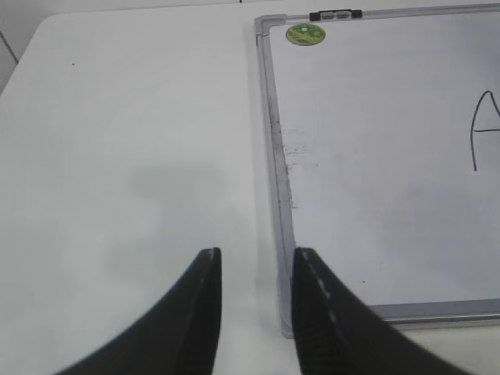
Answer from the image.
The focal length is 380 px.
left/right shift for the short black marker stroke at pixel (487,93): 27.2 centimeters to the right.
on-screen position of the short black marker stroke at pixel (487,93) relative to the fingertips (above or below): Above.
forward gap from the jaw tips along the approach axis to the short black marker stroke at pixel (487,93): 35.8 centimeters.
